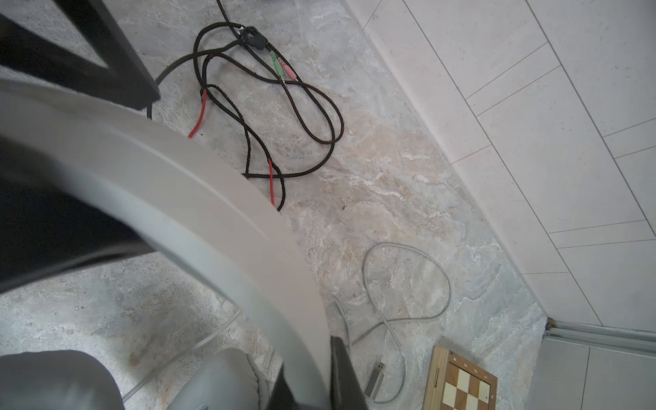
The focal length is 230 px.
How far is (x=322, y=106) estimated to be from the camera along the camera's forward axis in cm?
38.2

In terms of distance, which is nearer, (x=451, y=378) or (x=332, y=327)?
(x=332, y=327)

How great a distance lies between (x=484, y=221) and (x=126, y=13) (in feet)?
2.270

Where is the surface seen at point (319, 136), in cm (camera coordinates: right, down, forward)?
(0.5, -12.5, 36.7)

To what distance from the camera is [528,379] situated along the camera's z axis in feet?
1.550

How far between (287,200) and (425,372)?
13.15 inches

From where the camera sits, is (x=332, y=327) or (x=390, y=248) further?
(x=390, y=248)

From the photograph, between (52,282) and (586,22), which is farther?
(586,22)

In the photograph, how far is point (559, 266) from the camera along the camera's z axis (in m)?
0.493

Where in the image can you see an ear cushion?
[220,380]

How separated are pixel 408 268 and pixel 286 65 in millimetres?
366

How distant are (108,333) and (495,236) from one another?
2.251 feet

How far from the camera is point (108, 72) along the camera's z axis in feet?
0.262

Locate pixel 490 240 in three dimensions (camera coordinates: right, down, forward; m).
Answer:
(0.385, 0.041, 0.507)

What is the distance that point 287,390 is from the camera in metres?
0.064

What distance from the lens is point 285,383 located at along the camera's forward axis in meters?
0.065

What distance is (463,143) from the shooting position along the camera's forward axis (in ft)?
1.597

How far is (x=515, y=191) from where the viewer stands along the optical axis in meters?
0.470
